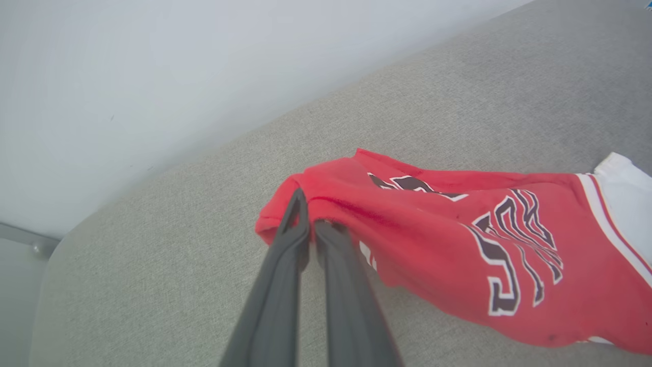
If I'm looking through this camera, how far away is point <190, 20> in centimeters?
37.2cm
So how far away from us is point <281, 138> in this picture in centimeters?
37.5cm
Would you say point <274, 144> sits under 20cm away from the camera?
no
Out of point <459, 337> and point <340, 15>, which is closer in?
point <459, 337>
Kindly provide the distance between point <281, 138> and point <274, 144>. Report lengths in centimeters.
1.4cm
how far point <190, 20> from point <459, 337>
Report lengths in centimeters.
51.9cm
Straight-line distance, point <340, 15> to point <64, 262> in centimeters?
59.9cm
